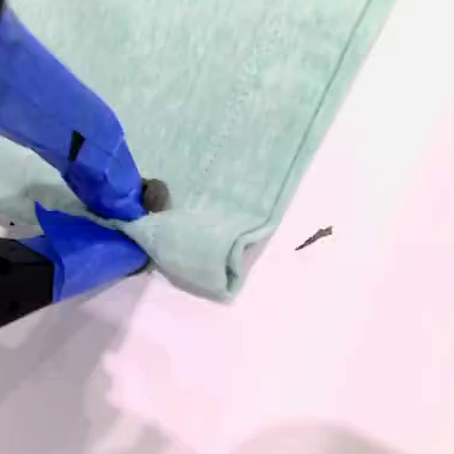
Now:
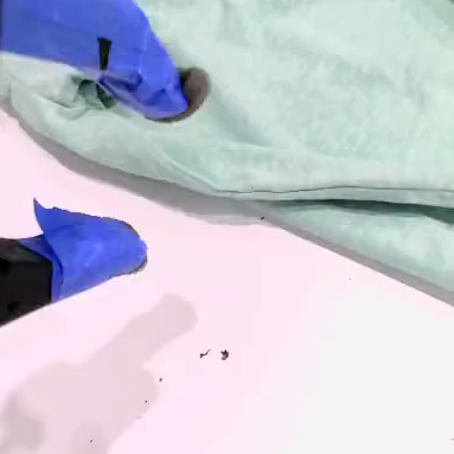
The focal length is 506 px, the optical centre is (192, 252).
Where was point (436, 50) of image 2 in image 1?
out of view
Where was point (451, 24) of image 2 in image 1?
out of view
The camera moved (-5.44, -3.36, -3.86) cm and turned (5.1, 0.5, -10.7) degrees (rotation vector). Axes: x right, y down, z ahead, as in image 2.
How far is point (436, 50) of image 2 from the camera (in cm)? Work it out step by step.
Match in image 1: out of view, so can't triangulate
Depth ≈ 21.8 cm
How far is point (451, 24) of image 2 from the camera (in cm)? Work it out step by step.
Match in image 1: out of view, so can't triangulate
Depth ≈ 22.1 cm
